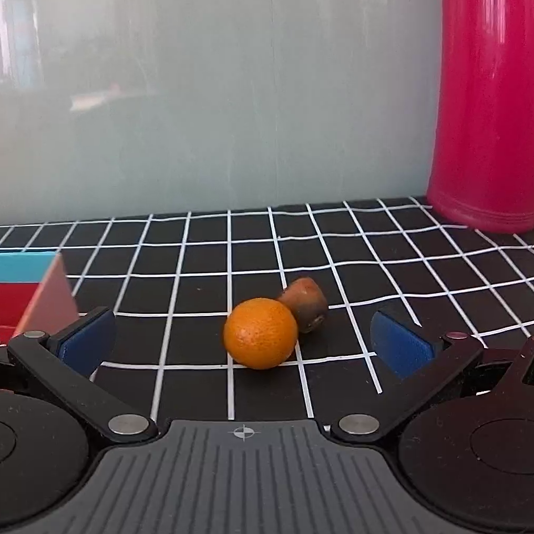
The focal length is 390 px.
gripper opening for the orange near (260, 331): 38 mm
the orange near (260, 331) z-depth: 188 mm
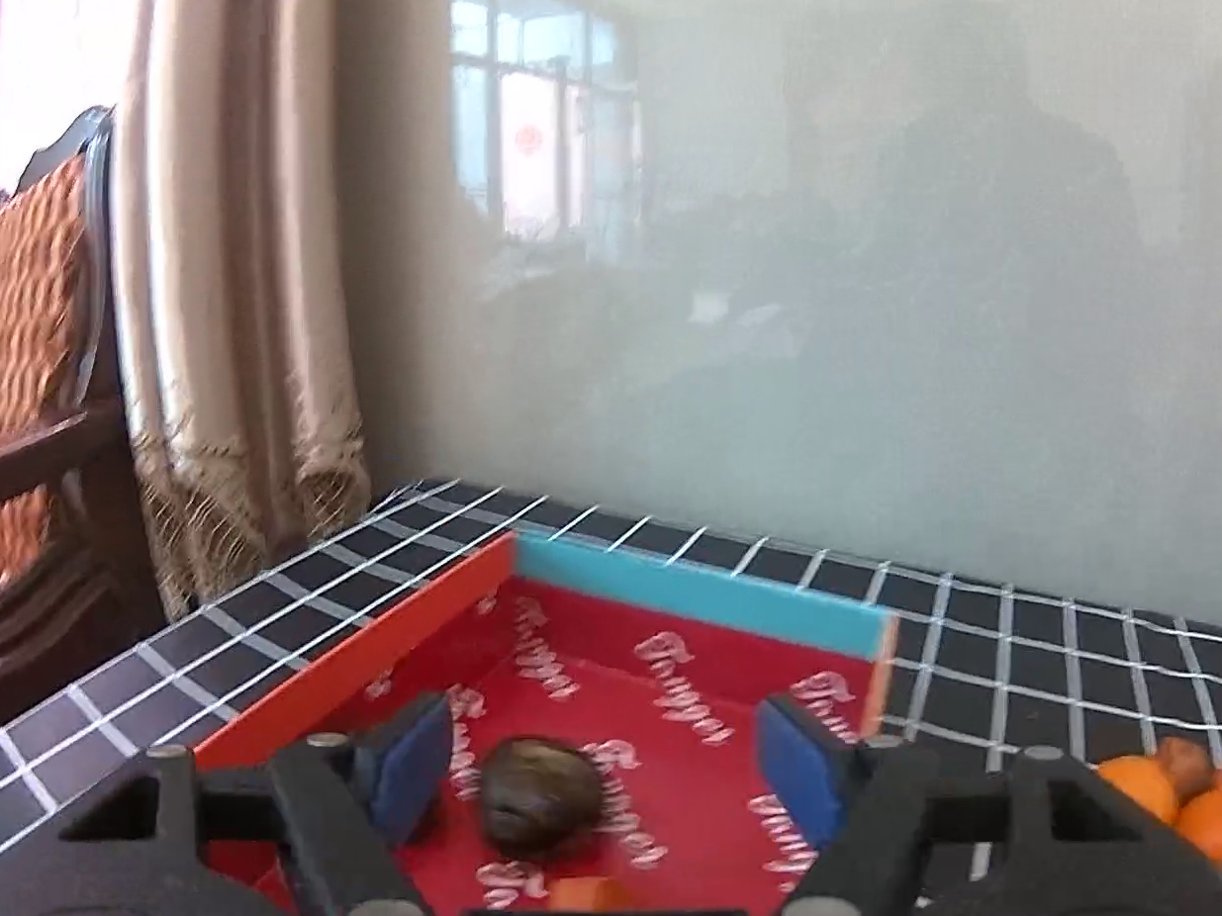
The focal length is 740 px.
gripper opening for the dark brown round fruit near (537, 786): 39 mm
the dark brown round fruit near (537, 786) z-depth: 220 mm
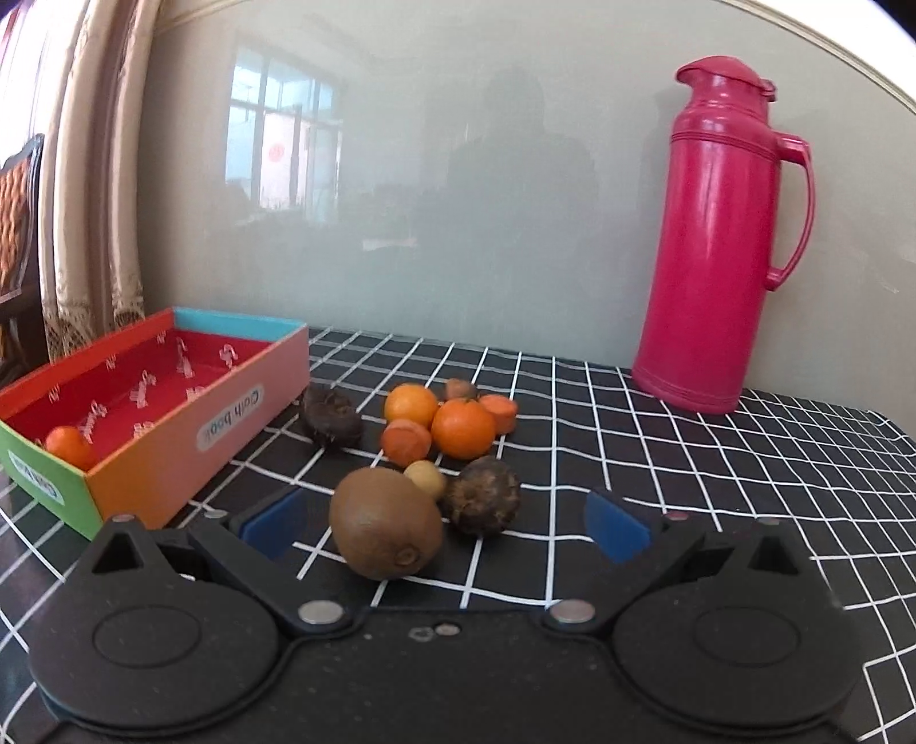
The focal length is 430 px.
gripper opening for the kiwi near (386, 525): 49 mm
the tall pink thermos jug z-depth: 346 mm
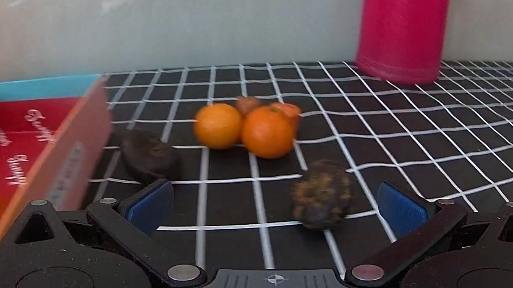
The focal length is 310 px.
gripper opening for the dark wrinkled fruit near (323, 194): 41 mm
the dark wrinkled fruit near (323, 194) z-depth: 176 mm
